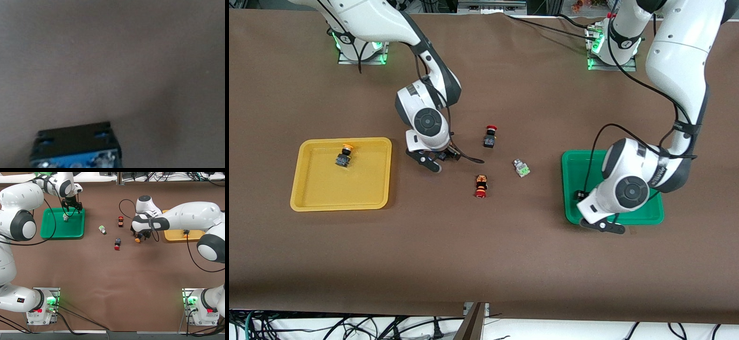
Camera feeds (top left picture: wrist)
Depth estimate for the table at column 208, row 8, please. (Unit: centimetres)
14.4 cm, roughly.

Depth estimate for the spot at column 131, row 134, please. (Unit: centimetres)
15.5 cm, roughly.

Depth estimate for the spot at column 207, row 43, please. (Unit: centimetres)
14.8 cm, roughly.

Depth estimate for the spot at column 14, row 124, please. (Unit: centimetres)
14.7 cm, roughly.

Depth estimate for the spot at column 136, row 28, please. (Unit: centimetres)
14.3 cm, roughly.

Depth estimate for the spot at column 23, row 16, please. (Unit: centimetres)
13.7 cm, roughly.

